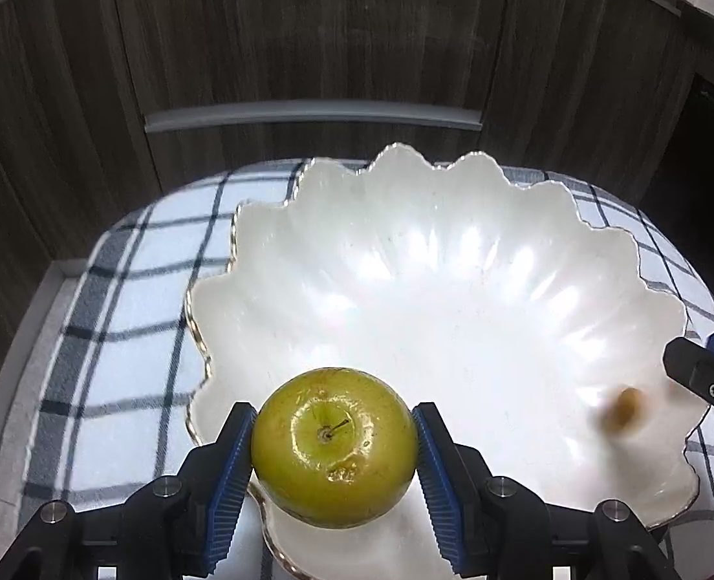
How far does pixel x=106, y=579 sit from pixel x=207, y=493?
A: 31cm B: 15cm
B: 15cm
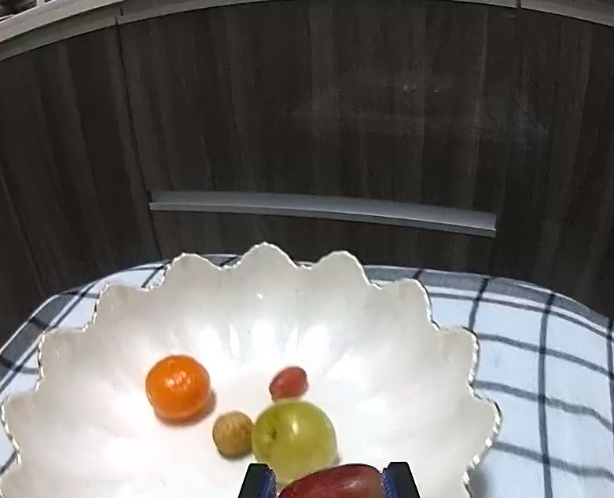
How far does pixel x=67, y=408 sit from pixel x=430, y=404?
A: 16cm B: 23cm
B: 23cm
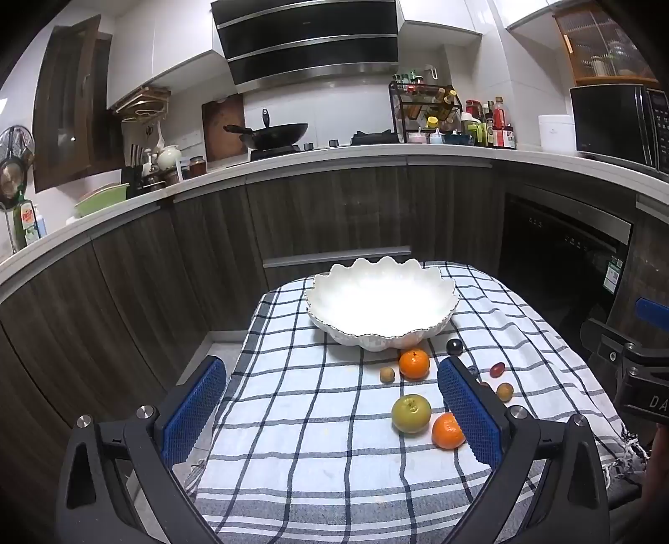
How far does pixel x=205, y=82 sit from pixel x=457, y=440?
A: 666cm B: 348cm C: 182cm
C: 182cm
